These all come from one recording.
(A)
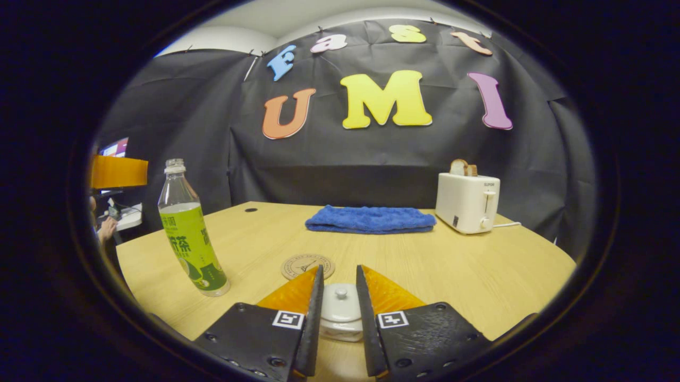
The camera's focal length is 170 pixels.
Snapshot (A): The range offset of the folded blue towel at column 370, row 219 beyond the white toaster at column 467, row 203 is 13.9 centimeters.
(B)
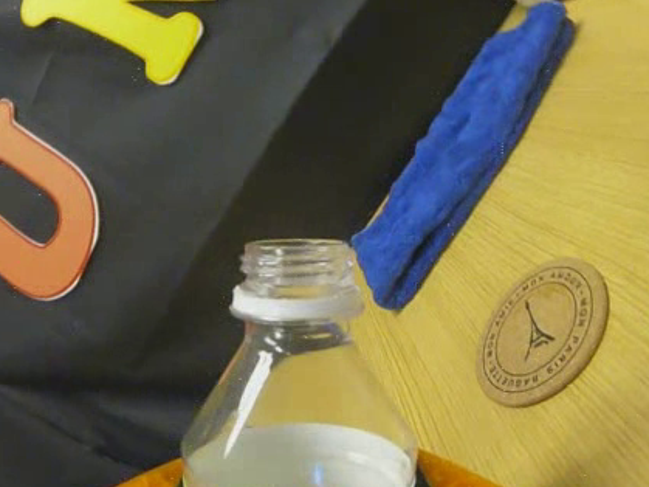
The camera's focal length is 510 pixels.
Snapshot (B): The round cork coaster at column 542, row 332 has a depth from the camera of 21.9 centimeters.
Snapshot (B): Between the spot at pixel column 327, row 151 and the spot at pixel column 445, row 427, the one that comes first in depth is the spot at pixel column 445, row 427.
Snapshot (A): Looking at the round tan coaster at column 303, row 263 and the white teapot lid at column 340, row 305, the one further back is the round tan coaster.
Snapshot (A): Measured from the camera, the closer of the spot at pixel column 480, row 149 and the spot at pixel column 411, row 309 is the spot at pixel column 411, row 309.
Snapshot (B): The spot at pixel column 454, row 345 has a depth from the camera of 28.7 centimeters.
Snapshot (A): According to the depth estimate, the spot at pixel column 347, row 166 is 65.4 centimeters from the camera.
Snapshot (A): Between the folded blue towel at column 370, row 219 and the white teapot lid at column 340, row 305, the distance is 40.0 centimeters.
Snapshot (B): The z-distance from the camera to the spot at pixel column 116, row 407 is 76.5 centimeters.
